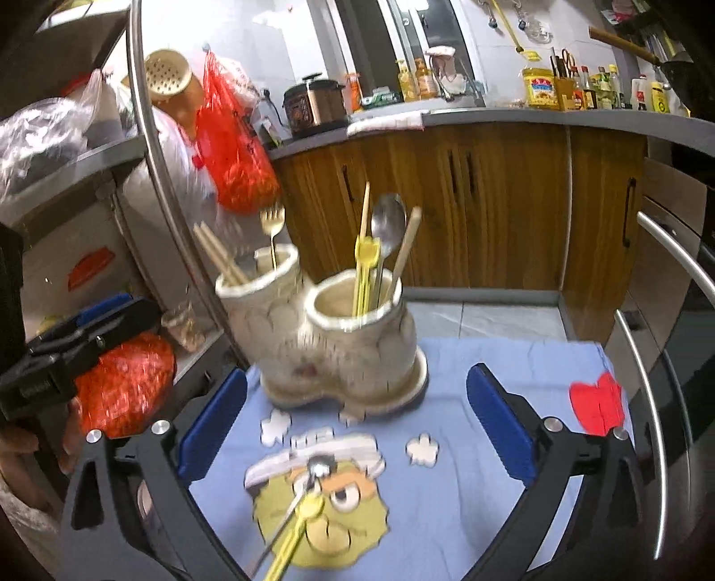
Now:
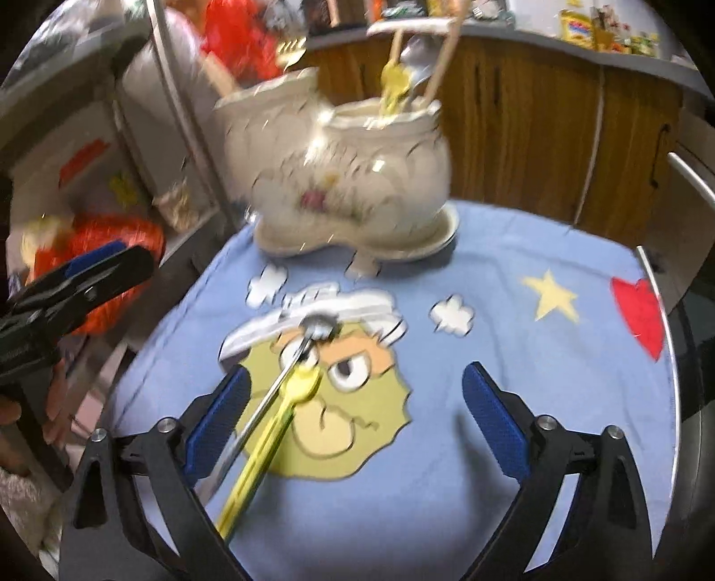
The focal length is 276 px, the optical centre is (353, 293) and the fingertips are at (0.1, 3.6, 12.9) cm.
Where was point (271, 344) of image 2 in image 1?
[285, 477]
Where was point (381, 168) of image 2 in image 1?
[357, 356]
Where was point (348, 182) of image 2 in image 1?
[333, 363]
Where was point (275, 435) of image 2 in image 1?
[294, 541]
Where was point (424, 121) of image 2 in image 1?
[390, 314]
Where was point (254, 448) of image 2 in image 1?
[279, 550]
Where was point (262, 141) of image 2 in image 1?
[260, 330]
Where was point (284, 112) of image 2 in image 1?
[276, 304]
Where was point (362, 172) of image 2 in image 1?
[343, 358]
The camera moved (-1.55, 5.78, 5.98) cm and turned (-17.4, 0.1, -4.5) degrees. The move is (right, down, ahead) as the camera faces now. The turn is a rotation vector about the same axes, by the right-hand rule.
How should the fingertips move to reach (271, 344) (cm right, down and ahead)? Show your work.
Same point in image 1: (285, 477)
Lens distortion: too large to triangulate
Estimated depth ~ 18.7 cm
Right of the camera ~ -5.8 cm
Down from the camera ~ 3.6 cm
Offset = (right, down, depth) - fingertips = (-5.8, 3.6, 18.7) - (0.1, 3.6, 12.9) = (-5.9, 0.0, 5.8) cm
Is that point where the fingertips would close? no
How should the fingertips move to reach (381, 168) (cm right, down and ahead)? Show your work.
Same point in image 1: (357, 356)
Lens distortion: too large to triangulate
Estimated depth ~ 15.0 cm
Right of the camera ~ 1.6 cm
Down from the camera ~ -7.4 cm
Offset = (right, down, depth) - fingertips = (1.6, -7.4, 15.0) - (0.1, 3.6, 12.9) = (1.5, -11.0, 2.1) cm
Is that point where the fingertips would close? no
